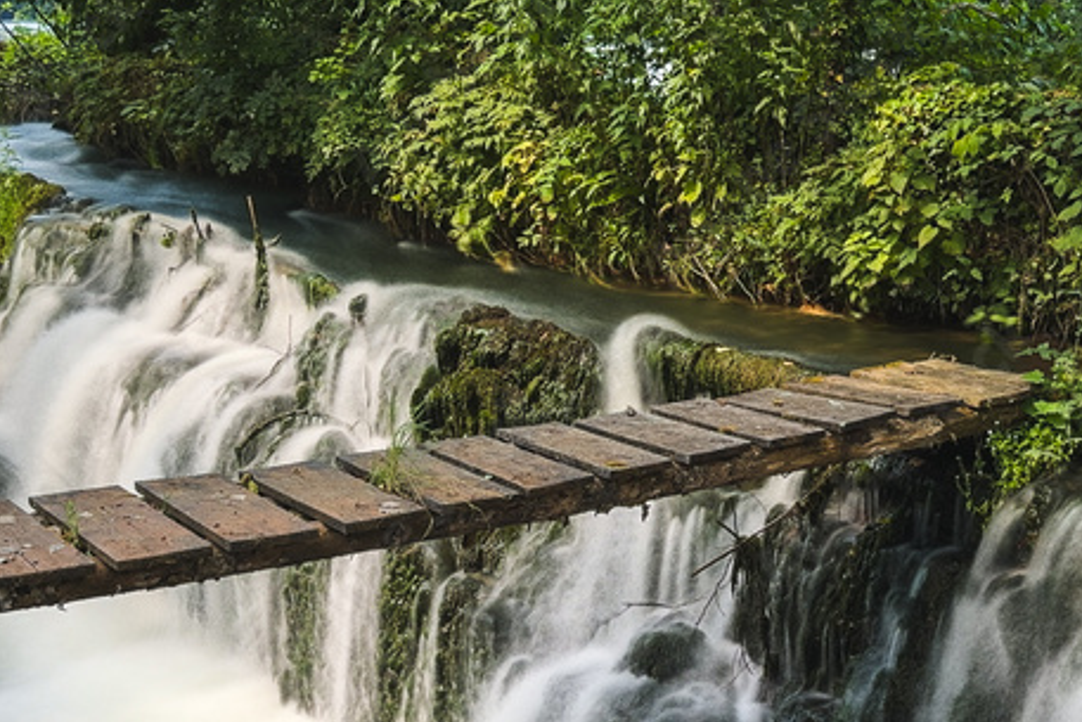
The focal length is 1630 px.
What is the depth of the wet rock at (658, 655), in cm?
702.0
